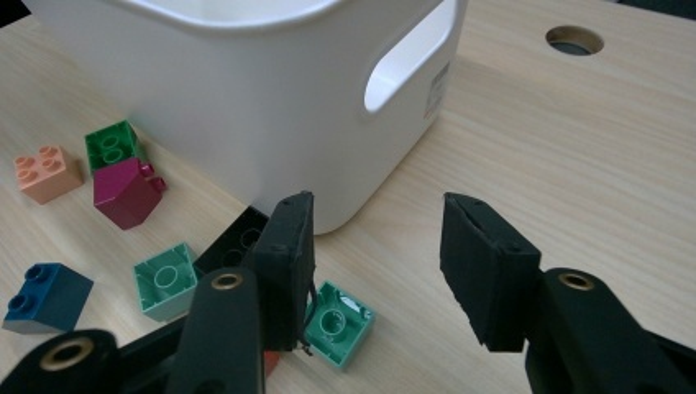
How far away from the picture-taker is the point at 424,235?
22.5 cm

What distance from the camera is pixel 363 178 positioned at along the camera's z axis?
19.9 centimetres

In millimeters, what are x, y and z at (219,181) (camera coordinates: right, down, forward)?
(-85, -10, 236)

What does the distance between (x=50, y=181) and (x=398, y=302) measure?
0.841ft

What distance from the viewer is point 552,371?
0.064m

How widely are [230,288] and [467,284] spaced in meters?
0.053

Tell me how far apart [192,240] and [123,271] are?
0.045m

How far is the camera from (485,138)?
268mm

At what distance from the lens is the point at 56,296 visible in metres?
0.196

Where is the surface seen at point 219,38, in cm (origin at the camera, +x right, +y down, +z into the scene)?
(-3.8, -4.7, 10.5)

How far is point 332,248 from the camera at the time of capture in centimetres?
22.5

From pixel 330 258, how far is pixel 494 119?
0.560 ft

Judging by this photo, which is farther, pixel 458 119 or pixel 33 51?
pixel 33 51

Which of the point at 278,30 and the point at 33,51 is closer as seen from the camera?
the point at 278,30

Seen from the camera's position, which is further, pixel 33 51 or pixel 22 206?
pixel 33 51

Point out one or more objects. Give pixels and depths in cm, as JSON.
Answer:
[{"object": "mint-green toy brick", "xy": [338, 324], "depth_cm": 18.8}]

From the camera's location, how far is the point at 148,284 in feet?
0.665

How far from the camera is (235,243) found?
20.9 centimetres
